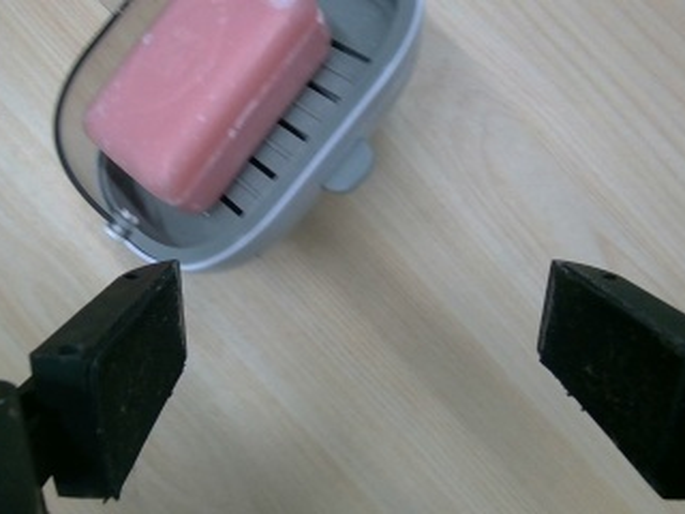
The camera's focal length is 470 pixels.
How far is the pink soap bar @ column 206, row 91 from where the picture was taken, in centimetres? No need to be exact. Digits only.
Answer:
14
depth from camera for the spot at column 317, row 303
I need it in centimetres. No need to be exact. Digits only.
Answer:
20
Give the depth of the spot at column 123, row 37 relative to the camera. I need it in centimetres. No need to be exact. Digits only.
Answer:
19
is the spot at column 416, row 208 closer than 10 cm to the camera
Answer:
No
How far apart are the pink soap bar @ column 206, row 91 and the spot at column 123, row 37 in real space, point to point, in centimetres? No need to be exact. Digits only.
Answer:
9
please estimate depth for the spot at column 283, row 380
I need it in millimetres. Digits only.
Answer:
201
